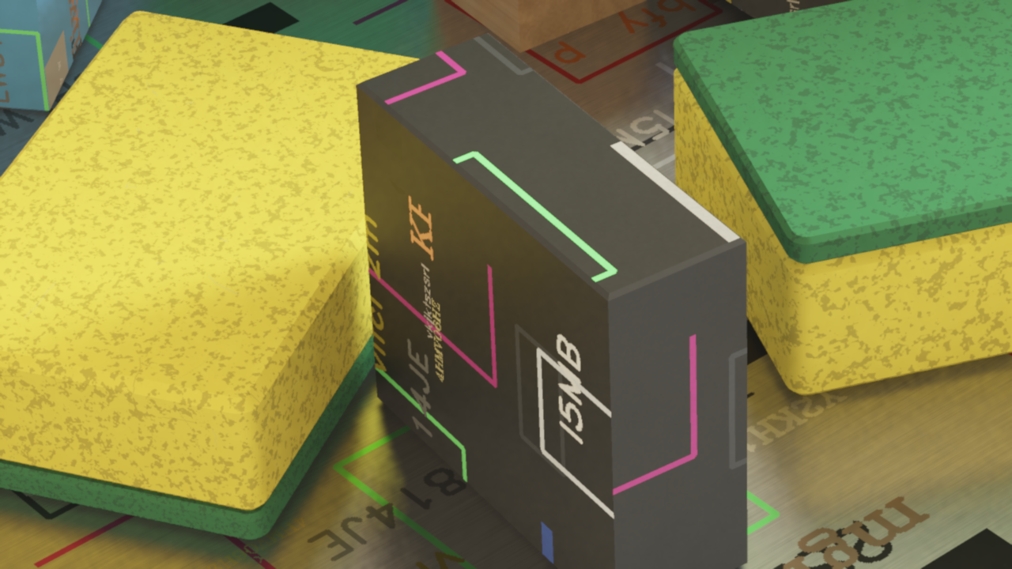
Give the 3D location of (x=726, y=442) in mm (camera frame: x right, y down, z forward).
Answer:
(38, 27, 723)

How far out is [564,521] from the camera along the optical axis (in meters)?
0.733

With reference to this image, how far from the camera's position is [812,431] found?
772mm

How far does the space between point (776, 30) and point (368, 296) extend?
0.321 ft

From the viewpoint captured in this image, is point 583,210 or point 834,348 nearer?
point 583,210

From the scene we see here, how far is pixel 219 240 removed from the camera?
773mm

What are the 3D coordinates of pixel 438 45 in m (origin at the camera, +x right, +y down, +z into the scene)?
(-0.014, -0.050, 0.880)

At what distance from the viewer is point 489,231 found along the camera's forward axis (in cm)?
71.7

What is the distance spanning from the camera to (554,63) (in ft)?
2.864

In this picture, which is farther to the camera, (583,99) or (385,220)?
(583,99)

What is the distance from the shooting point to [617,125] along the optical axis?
85.4cm

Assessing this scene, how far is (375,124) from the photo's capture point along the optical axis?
0.741m

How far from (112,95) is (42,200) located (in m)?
0.036

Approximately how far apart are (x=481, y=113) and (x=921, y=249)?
90 millimetres

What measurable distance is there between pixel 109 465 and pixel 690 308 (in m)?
0.118

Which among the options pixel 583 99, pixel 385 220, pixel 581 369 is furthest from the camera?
pixel 583 99

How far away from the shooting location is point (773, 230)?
0.768 metres
